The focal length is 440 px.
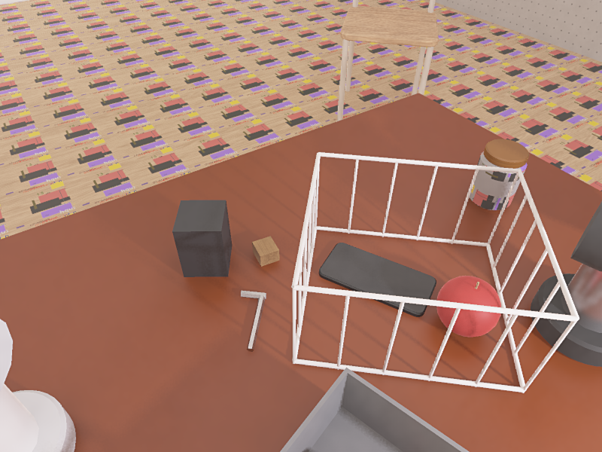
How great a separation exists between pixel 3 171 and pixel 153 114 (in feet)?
2.476

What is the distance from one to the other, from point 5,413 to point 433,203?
62.3 centimetres

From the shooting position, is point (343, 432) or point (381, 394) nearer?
point (381, 394)

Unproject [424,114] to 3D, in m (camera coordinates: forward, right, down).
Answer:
(0.956, 0.265, -0.240)

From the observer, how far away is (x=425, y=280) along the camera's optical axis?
1.982 ft

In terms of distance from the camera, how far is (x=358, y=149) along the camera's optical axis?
852mm

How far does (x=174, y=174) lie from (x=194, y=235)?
1.503m

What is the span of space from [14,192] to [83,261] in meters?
1.542

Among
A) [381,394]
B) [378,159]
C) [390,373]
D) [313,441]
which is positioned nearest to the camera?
[381,394]

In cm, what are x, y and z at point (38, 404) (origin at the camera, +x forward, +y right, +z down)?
(44.5, -26.4, 17.8)

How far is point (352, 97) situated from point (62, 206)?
1.599 metres

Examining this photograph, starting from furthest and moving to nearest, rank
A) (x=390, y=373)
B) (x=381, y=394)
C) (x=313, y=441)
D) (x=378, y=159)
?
(x=378, y=159) > (x=390, y=373) > (x=313, y=441) > (x=381, y=394)

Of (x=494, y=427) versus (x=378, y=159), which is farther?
(x=378, y=159)

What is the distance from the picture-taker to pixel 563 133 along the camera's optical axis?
227.4 centimetres

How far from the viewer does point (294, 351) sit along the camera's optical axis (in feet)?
1.645

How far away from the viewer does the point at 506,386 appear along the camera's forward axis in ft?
1.628

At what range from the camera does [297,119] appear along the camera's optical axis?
2.347 m

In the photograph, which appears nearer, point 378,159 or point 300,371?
point 300,371

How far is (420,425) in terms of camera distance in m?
0.398

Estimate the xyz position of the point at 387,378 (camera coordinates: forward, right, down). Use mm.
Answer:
(508, 98, 174)

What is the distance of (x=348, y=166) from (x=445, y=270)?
0.276 meters

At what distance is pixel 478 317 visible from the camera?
0.506 metres

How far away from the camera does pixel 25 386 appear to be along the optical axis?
0.496 m
